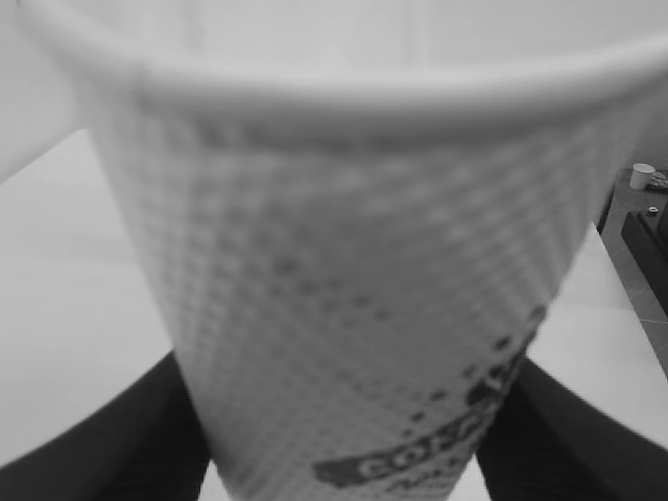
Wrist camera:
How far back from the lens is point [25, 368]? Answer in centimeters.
33
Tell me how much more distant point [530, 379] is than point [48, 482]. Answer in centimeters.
3
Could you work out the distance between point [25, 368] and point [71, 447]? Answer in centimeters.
31
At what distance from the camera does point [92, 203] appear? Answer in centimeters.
51
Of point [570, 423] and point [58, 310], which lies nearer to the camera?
point [570, 423]
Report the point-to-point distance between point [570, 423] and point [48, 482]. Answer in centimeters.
7
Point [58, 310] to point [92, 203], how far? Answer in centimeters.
16
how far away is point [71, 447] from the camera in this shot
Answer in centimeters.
7
